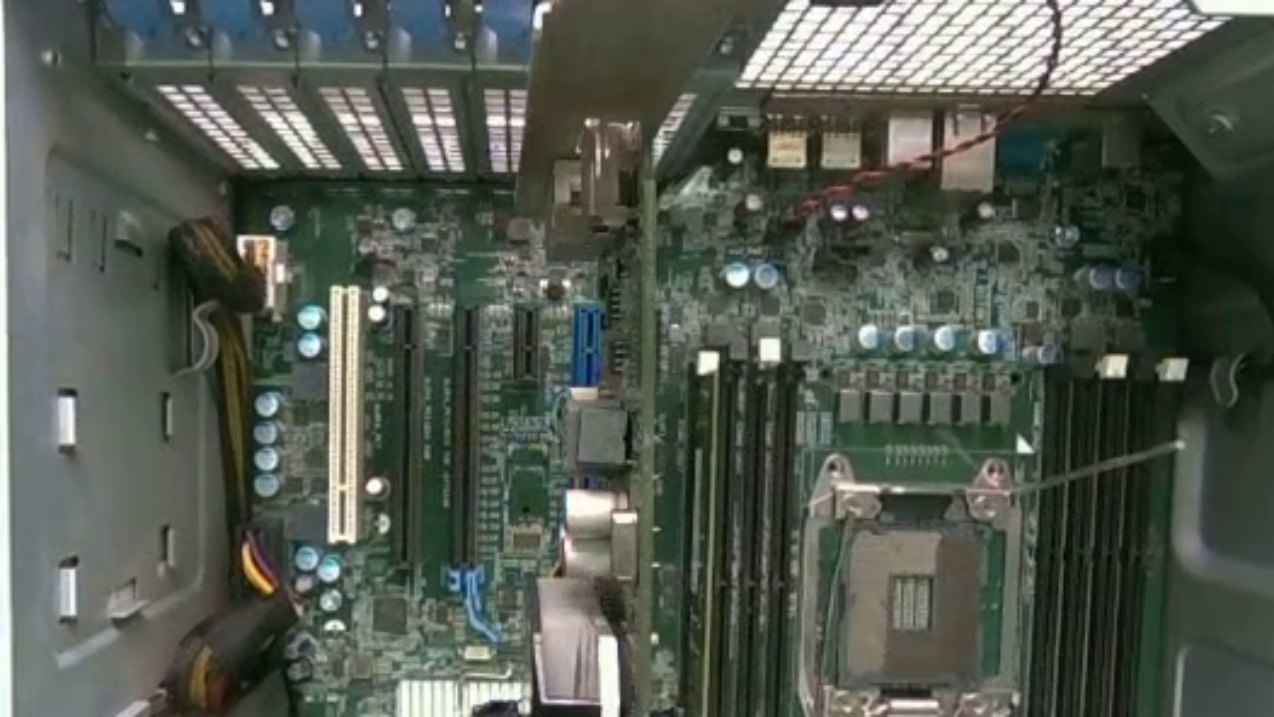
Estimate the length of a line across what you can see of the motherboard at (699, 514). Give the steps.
Physical span ~ 31.6 cm
Endpoints: (255, 511), (1166, 518)
Apparent span = sqrt((1166 - 255)**2 + (518 - 511)**2) = 911 px
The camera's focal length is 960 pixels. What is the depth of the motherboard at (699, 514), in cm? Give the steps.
Distance from the camera = focal length * physical span / apparent span = 960 * 31.6 / 911 = 33.3 cm
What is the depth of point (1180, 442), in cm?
32.7
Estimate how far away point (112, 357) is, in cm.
23.4
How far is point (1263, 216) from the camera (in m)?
0.290
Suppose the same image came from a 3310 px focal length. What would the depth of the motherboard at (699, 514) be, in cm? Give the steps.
Distance from the camera = focal length * physical span / apparent span = 3310 * 31.6 / 911 = 114.8 cm
